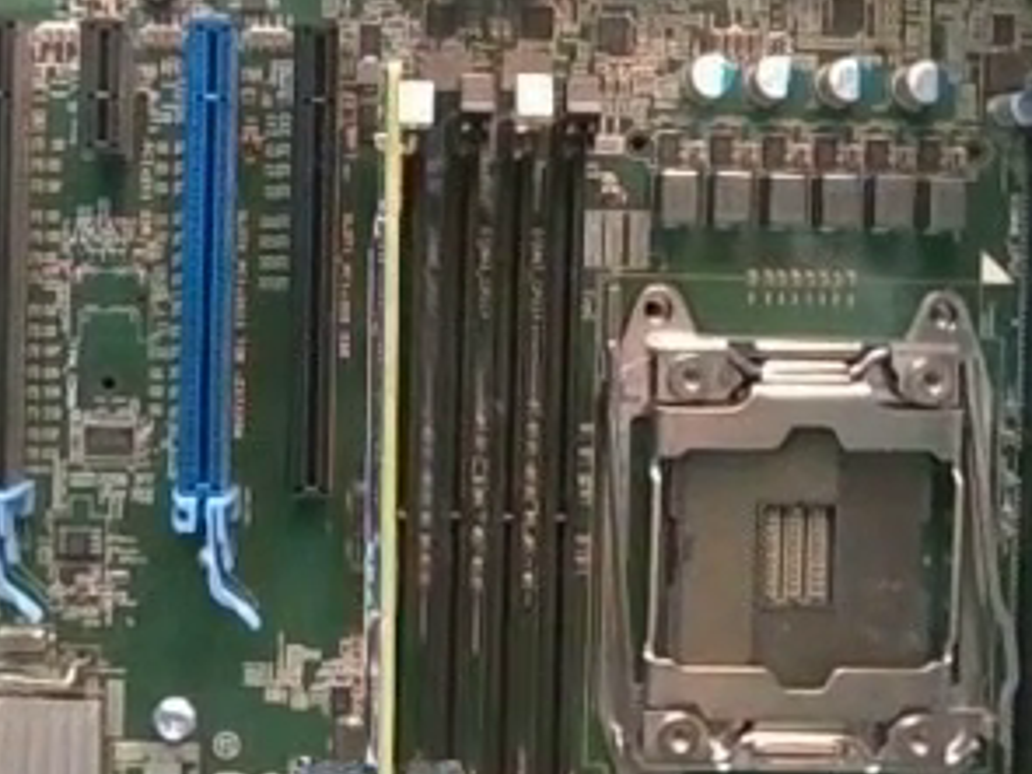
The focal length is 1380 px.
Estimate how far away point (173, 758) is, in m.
0.272
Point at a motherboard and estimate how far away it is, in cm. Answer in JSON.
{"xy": [550, 390], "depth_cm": 26.9}
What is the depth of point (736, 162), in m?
0.270
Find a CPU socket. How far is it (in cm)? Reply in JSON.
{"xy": [799, 586], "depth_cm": 26.9}
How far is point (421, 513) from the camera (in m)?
0.269
